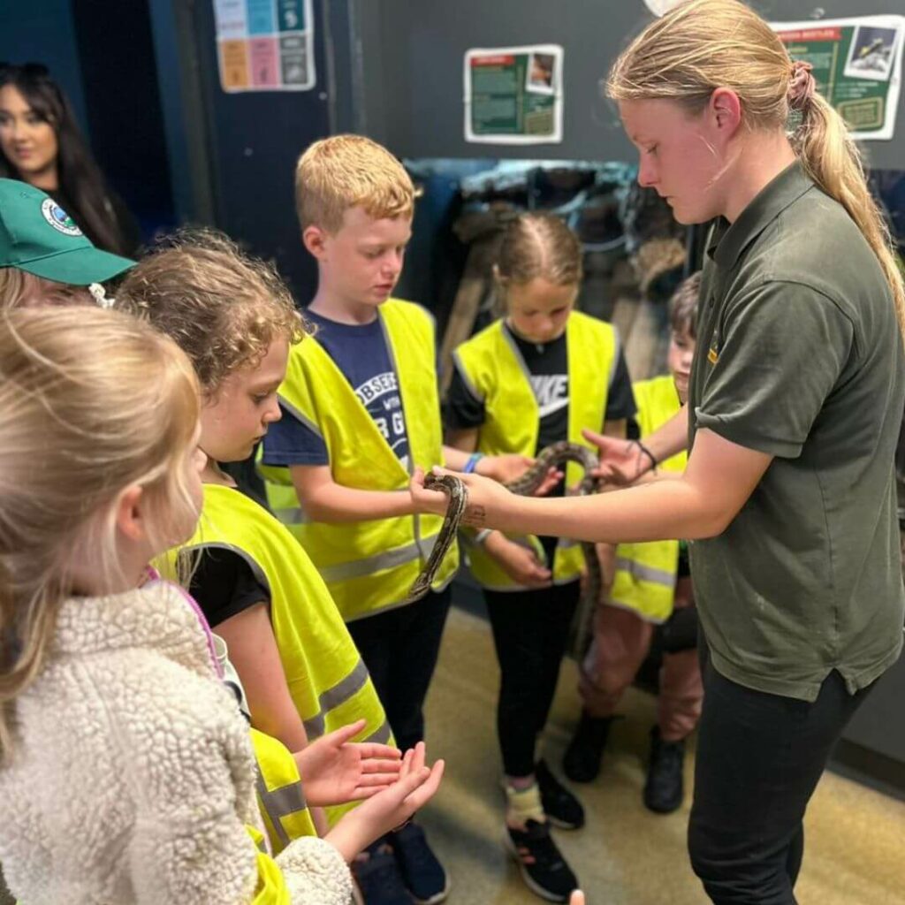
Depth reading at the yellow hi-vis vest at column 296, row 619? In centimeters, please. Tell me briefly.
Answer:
201 centimetres from the camera.
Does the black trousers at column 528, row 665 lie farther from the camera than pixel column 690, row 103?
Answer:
Yes
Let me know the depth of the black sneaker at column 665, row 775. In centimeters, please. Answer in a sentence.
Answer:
I'd estimate 290 centimetres.
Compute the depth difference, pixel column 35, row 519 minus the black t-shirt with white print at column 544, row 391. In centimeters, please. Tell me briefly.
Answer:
About -111 centimetres.
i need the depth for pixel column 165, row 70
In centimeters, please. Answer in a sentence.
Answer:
That's 362 centimetres.
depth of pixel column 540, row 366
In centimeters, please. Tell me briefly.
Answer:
268 centimetres from the camera.
